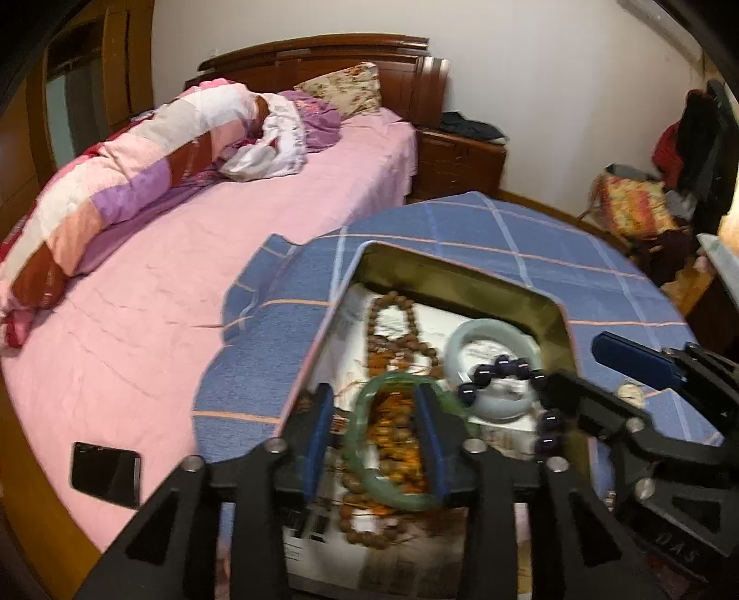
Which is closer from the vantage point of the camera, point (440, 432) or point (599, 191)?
point (440, 432)

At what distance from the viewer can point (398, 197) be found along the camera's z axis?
1.110 m

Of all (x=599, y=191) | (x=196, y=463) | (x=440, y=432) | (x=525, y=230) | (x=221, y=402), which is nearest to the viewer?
(x=196, y=463)

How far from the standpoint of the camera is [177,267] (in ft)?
1.429

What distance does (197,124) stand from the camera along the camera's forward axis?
1.684 feet

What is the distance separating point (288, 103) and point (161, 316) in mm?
910

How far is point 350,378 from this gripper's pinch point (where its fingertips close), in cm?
3.2

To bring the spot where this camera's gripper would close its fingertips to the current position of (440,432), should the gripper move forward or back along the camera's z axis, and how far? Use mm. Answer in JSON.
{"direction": "back", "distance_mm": 46}

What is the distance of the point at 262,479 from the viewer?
0.202 feet

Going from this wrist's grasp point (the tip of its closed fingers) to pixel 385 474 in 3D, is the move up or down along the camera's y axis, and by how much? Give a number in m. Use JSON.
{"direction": "down", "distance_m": 0.031}

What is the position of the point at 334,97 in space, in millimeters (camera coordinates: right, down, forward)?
(-199, -1179, 1168)

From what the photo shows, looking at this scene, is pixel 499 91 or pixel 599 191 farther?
pixel 499 91

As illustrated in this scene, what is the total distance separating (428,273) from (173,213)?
0.721 m

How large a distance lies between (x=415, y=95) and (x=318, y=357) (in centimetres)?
172.7

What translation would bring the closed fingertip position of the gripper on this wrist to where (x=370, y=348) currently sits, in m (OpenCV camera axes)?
(-0.001, -0.017, 0.040)

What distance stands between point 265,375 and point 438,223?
230 millimetres

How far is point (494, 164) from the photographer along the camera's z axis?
131.1 centimetres

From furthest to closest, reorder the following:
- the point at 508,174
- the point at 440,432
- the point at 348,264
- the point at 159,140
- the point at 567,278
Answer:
the point at 508,174
the point at 159,140
the point at 567,278
the point at 348,264
the point at 440,432

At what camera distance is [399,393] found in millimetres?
135

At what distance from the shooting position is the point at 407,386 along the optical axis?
0.131 meters

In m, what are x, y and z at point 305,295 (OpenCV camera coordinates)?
(-0.048, -0.017, 0.204)

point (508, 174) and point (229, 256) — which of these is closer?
point (229, 256)

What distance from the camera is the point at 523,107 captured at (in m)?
1.277

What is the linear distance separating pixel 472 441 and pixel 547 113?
84.49 inches

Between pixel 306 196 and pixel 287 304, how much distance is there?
0.537 meters

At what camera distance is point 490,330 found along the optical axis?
18.9 cm

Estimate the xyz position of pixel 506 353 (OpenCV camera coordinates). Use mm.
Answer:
(97, 25, 188)
